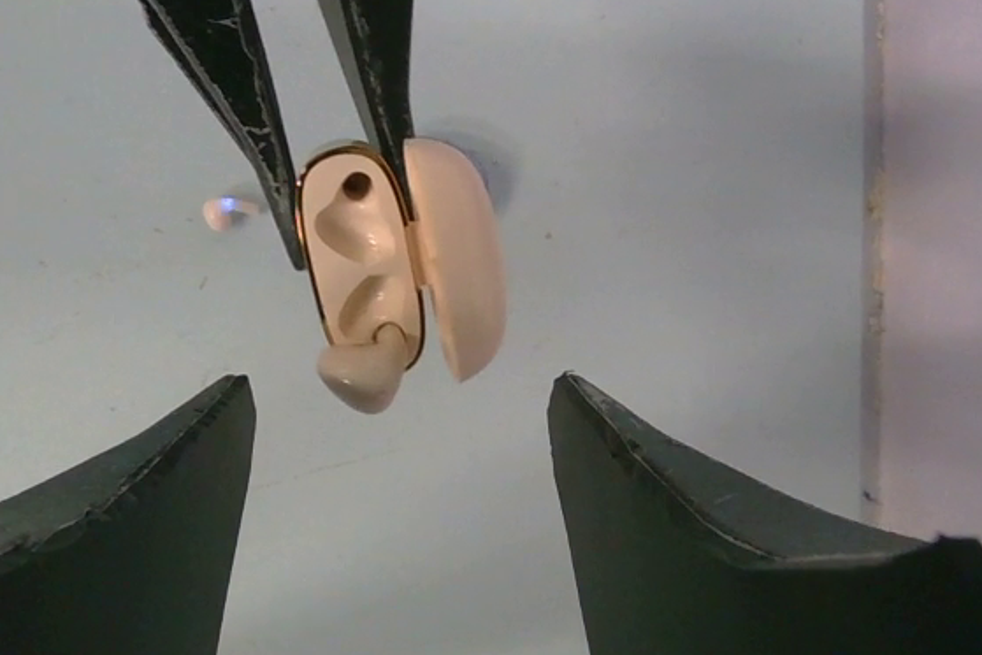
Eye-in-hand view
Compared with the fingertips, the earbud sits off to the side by 0.007 m to the left.
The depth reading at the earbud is 0.154 m.
